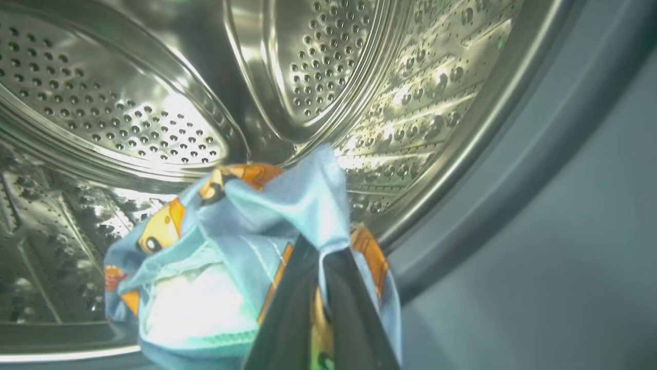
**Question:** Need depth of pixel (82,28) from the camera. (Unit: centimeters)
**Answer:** 22.9 cm

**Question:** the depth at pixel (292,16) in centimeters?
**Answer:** 27.4 cm

